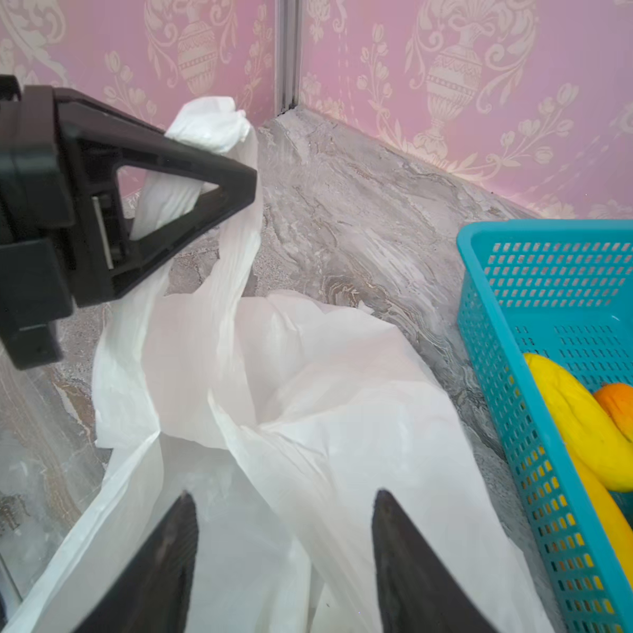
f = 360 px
Give me the side offset to the yellow fruit at [593, 438], measured from the fingertips. [m] Number only. Use signs: + is right.

0.259

From the fingertips, how far forward (along the gripper axis) is the yellow fruit at [593, 438]? [m] Number only.

0.152

